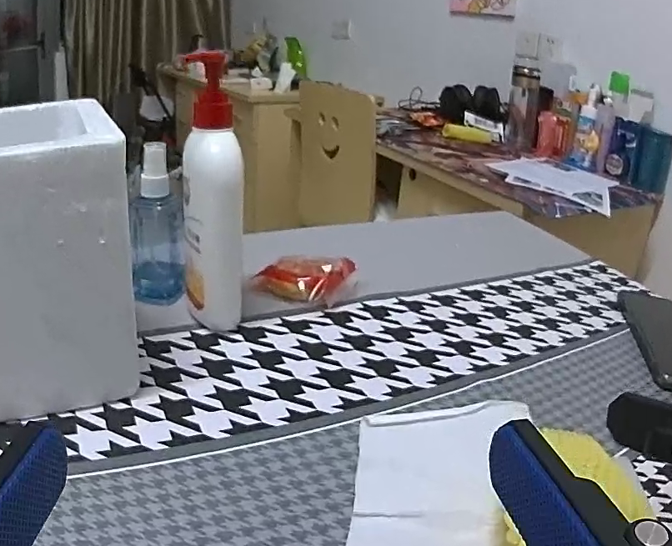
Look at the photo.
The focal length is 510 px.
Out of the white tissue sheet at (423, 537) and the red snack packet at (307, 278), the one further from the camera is the red snack packet.
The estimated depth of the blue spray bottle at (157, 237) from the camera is 381 mm.
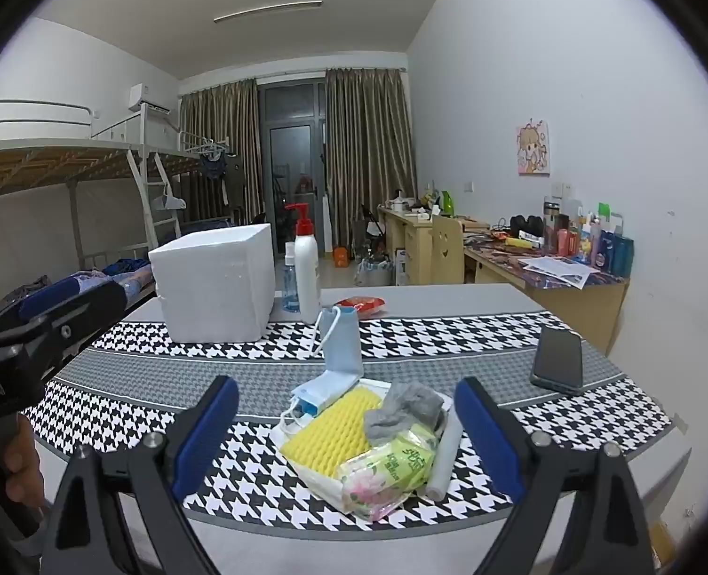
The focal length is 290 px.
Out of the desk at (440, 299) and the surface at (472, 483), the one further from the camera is the desk at (440, 299).
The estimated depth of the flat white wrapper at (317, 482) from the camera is 174 mm.
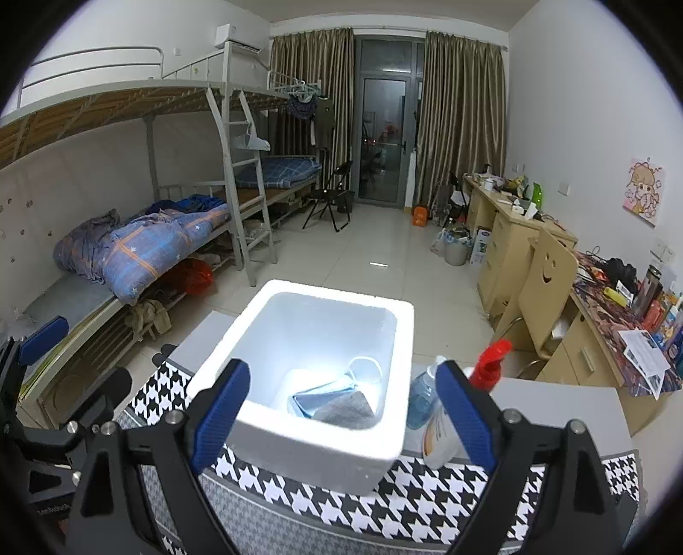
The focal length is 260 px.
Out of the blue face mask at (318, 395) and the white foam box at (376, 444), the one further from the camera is the blue face mask.
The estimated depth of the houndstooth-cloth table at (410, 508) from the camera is 220 mm.
